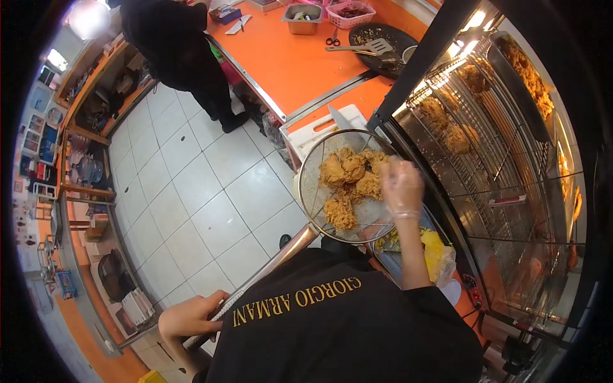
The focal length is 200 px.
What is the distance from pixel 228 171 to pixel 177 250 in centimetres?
84.3

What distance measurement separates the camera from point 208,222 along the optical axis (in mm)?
1408

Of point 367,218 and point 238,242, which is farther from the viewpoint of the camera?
point 238,242

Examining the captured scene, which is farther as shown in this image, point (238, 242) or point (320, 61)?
point (238, 242)

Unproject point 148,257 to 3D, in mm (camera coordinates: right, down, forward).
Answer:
(-1579, 625, 1329)

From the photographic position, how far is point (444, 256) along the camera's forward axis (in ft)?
1.556

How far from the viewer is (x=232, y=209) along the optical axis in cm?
144.2

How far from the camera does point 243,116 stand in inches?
57.33

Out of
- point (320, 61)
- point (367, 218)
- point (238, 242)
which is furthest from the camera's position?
point (238, 242)

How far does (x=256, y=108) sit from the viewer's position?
1366 mm

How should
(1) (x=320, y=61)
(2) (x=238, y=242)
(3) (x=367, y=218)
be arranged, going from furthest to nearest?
(2) (x=238, y=242)
(1) (x=320, y=61)
(3) (x=367, y=218)

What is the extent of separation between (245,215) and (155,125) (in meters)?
1.465

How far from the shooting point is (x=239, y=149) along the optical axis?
1.492 metres

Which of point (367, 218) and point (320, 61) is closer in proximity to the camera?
point (367, 218)

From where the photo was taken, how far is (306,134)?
22.56 inches

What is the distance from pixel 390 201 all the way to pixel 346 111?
0.347m

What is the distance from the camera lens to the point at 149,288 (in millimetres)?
1248

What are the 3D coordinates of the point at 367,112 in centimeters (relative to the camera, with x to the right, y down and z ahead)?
(19.0, -26.9, 60.0)

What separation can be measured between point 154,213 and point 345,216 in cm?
181.5

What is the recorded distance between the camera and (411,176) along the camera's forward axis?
363mm

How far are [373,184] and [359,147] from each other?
0.520 ft

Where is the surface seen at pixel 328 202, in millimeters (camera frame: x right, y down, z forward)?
(46, 26, 494)

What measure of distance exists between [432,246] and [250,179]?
1307 mm
